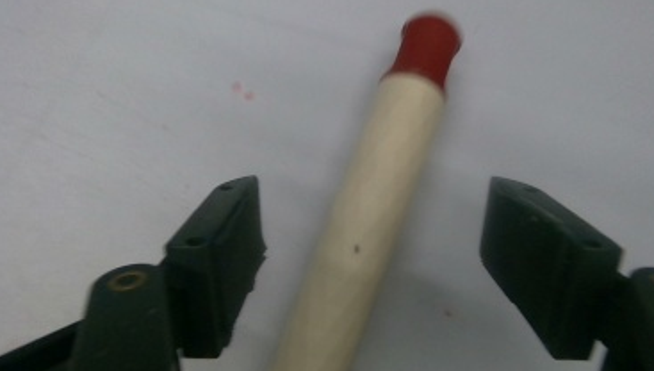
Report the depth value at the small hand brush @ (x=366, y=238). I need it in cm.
11.3 cm.
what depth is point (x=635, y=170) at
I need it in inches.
5.4 in.
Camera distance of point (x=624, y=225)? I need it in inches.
5.2 in.
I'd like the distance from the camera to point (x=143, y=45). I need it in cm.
15.3 cm.
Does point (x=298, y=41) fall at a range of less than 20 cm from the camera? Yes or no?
Yes.
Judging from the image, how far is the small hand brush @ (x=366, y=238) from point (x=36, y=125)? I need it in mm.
125 mm.
